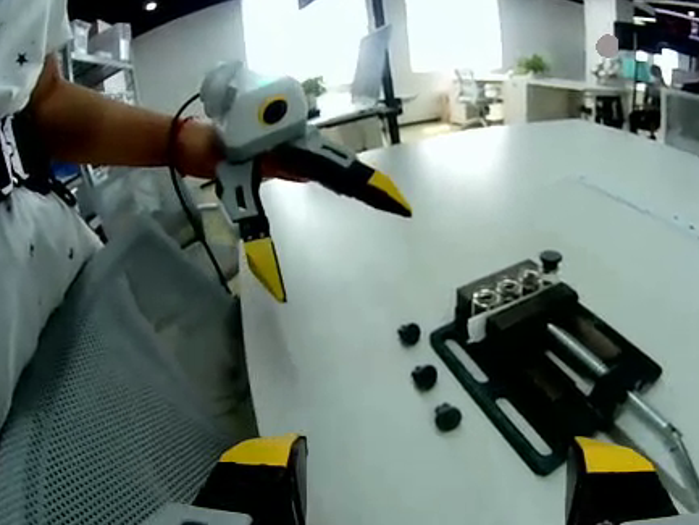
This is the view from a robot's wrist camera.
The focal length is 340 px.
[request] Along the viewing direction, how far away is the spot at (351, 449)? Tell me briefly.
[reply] The z-distance from the camera to the spot at (351, 449) is 0.213 metres.
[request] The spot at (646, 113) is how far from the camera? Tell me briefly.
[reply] The distance from the camera to the spot at (646, 113) is 2.666 metres.
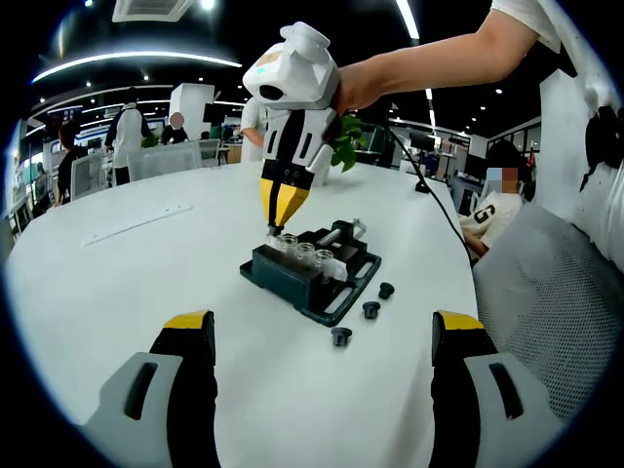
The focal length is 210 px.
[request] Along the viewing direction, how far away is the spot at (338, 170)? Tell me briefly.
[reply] The z-distance from the camera to the spot at (338, 170) is 1.177 metres.
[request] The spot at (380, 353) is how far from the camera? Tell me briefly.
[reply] The distance from the camera to the spot at (380, 353) is 0.153 metres.
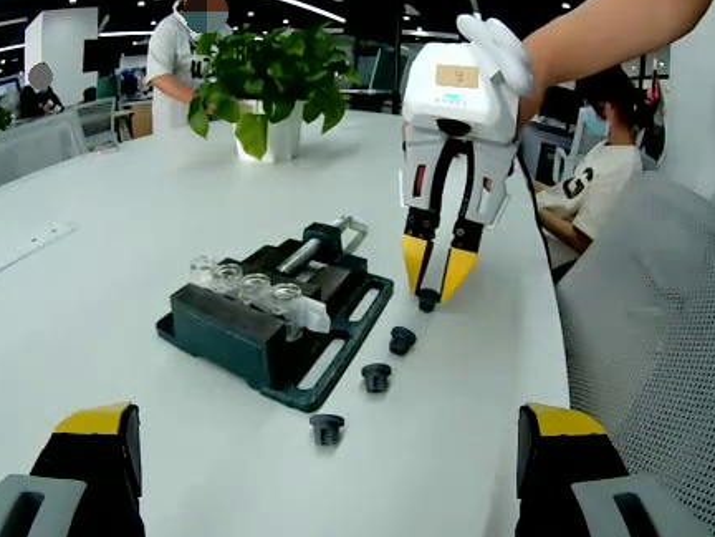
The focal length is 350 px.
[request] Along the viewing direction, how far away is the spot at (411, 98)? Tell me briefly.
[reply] The z-distance from the camera to the spot at (411, 98) is 0.192 metres.
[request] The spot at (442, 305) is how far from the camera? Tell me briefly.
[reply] The distance from the camera to the spot at (442, 305) is 0.296 metres.
